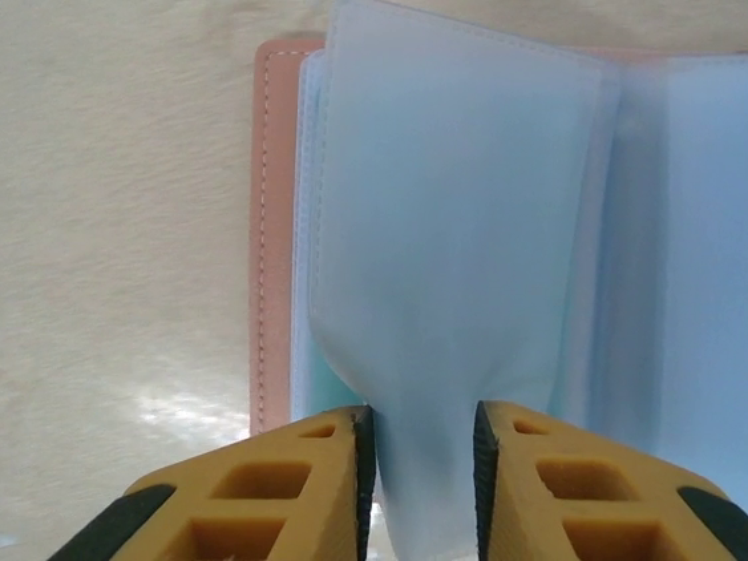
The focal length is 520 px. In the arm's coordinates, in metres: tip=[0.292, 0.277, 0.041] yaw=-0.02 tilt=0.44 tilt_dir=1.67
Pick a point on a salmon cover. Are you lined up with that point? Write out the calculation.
Salmon cover: pixel (273, 229)
Spot straight below the gripper: (428, 407)
Error right in the picture: about -0.037 m
Error up in the picture: about 0.035 m
Picture right, in the arm's axes = (cos(yaw), sin(yaw)) = (cos(-0.02), sin(-0.02)) = (1.000, -0.020)
Picture up, in the arm's axes = (-sin(yaw), cos(yaw)) = (0.020, 1.000)
Move = error right * picture right + error up * picture up = -0.037 * (1.000, -0.020) + 0.035 * (0.020, 1.000) = (-0.036, 0.036) m
Target = tip + move = (0.292, 0.277) + (-0.036, 0.036) = (0.256, 0.313) m
Distance to move = sqrt((-0.036)^2 + 0.036^2) = 0.051 m
Lined up (within 0.02 m)? 0.051 >= 0.02, so no
